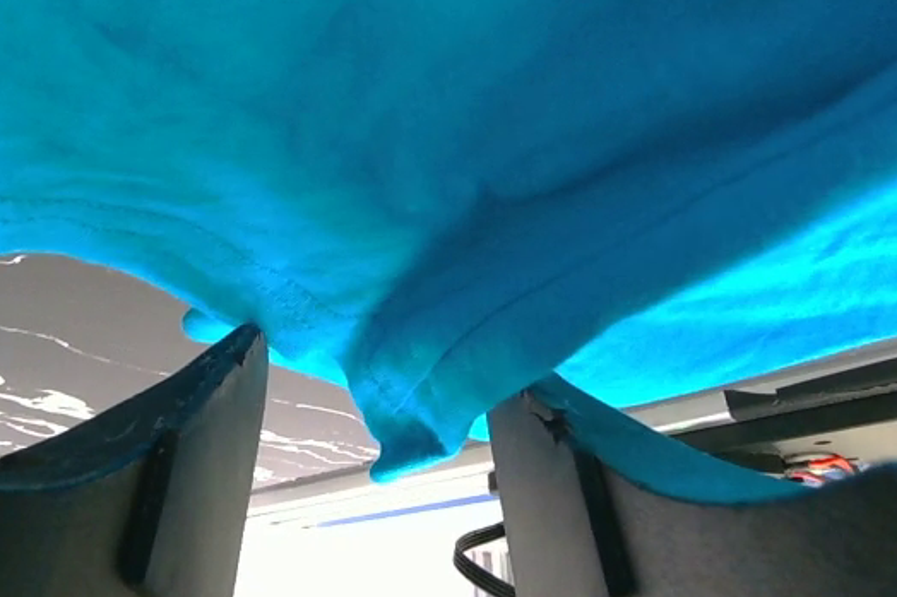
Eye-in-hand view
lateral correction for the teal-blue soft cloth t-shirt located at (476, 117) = Right
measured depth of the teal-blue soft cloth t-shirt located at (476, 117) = 102 mm
